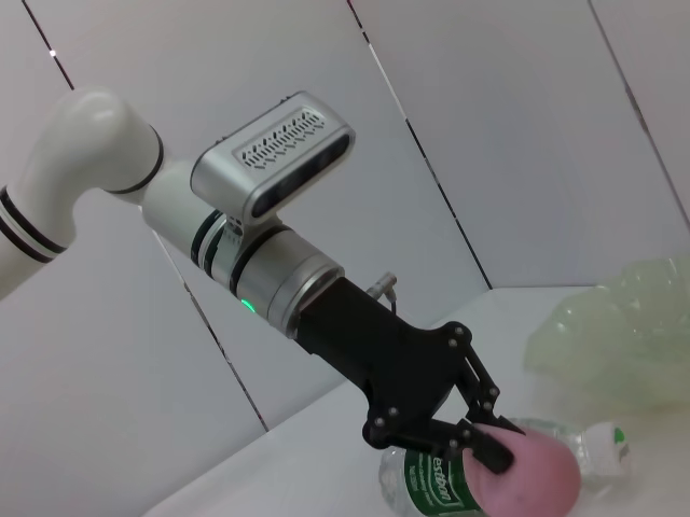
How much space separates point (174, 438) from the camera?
86.9 centimetres

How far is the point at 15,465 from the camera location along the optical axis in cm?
80.7

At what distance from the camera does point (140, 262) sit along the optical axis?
2.807 feet

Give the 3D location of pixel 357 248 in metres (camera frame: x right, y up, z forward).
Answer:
(0.007, 0.017, 0.952)

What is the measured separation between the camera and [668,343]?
502 millimetres

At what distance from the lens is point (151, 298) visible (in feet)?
2.83

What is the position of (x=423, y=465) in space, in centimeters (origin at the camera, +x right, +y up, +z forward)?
(5.1, -15.0, 47.6)

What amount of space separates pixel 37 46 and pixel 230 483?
57.8 cm

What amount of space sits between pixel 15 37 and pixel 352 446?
62.8cm

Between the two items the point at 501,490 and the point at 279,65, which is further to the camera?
the point at 279,65

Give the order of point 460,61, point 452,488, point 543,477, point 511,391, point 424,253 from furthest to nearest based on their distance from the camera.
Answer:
1. point 424,253
2. point 460,61
3. point 511,391
4. point 452,488
5. point 543,477

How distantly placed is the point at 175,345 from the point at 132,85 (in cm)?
34.2

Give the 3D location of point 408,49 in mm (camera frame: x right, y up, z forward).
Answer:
(75, 283, 878)

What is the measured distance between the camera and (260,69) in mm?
896

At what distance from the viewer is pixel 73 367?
830mm

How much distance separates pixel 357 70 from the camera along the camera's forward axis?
942 millimetres

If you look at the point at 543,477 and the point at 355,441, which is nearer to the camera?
the point at 543,477

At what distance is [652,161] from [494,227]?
305mm

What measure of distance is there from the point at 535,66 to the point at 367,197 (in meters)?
0.33

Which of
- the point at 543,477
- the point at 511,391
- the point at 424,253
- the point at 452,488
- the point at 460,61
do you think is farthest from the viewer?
the point at 424,253

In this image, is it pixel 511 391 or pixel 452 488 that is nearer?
pixel 452 488

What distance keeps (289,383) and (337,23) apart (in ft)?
1.69

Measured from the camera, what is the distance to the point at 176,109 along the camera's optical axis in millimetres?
861
